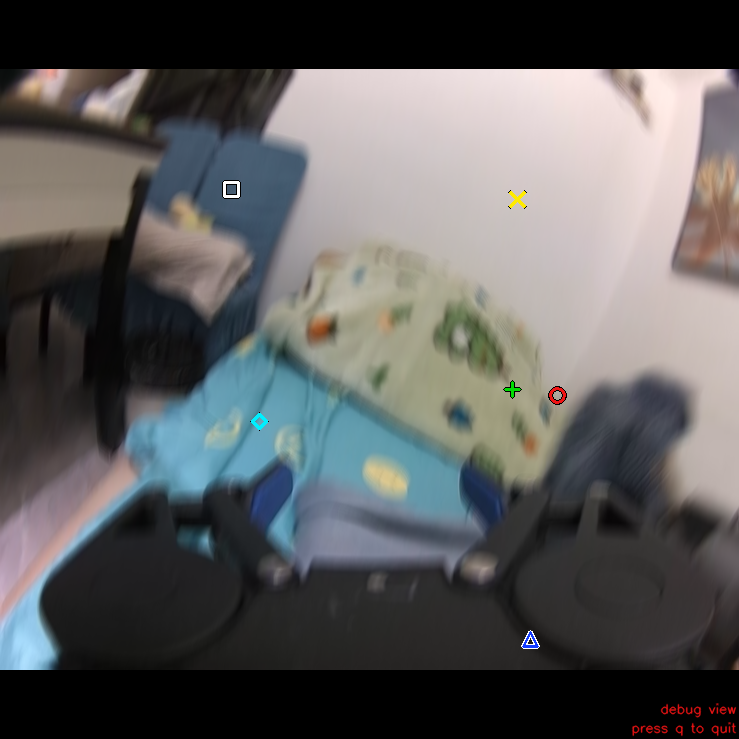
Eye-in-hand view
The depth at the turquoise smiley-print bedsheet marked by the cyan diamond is 443 mm.
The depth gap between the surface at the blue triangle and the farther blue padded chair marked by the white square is 887 mm.
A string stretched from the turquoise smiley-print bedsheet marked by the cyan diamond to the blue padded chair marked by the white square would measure 904 mm.
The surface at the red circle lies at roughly 1271 mm from the camera.
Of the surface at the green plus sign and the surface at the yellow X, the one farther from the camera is the surface at the yellow X.
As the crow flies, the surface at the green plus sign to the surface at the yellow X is 760 mm.
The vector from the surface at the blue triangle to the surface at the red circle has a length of 1420 mm.
